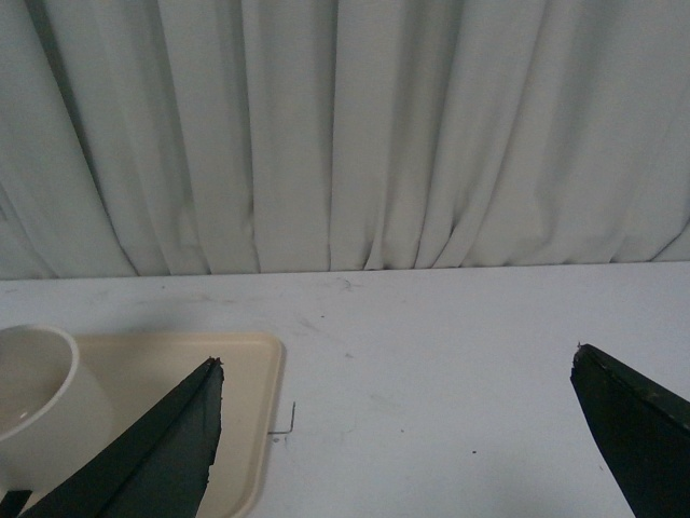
[request] I'd like the distance from the camera to point (x=574, y=309). Measure in meters.
[reply] 0.550 meters
[request] From where the camera stands, is point (x=670, y=159) or point (x=506, y=397) closer?
[reply] Point (x=506, y=397)
[request] Please tell me the depth of point (x=649, y=452) as seen from the camera. Measure in meters.
[reply] 0.077 meters
[request] Need depth of point (x=98, y=206) from the camera. Measure in meters.
[reply] 0.541 meters
[request] Depth of point (x=220, y=216) from the viewer? Measure in meters.
[reply] 0.547 meters
[request] Give an estimate of the distance between point (x=98, y=206) and point (x=670, y=159). Measure in meters.
[reply] 0.719 meters
[request] please estimate depth for point (x=650, y=427)
Measure in meters.
[reply] 0.076 meters
